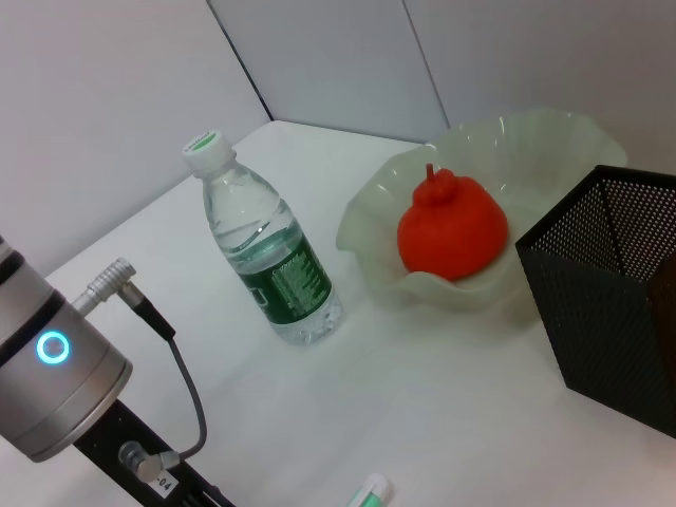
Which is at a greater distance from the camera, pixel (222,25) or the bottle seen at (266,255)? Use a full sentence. Between the bottle seen at (266,255) and pixel (222,25), the one that lies farther from the camera is pixel (222,25).
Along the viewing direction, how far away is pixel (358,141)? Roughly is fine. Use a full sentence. The distance between the lens and pixel (358,141) is 0.77 m.
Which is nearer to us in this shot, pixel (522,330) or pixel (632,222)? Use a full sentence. Weighing pixel (522,330) against pixel (632,222) for camera distance, the nearer is pixel (632,222).
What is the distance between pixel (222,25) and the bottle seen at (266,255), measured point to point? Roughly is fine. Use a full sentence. The actual distance between pixel (222,25) and the bottle seen at (266,255) is close to 0.55 m.
